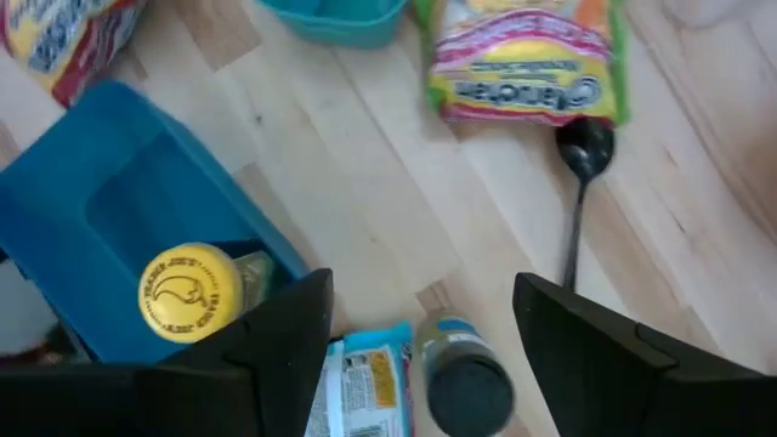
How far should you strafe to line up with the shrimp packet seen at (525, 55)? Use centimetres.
7.7 cm to the right, roughly.
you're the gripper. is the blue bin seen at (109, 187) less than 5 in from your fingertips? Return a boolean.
false
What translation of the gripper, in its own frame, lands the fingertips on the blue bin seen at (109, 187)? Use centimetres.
It's 23.0 cm to the left, 2.8 cm down and 20.0 cm forward in the gripper's frame.
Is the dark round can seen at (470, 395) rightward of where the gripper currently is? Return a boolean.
true
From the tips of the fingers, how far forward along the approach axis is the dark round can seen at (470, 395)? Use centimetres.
Roughly 5.6 cm.
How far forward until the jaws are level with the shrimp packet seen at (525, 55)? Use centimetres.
It's 18.1 cm.
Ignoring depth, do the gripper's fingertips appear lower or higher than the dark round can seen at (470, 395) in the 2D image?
The gripper's fingertips are higher in the 2D image.
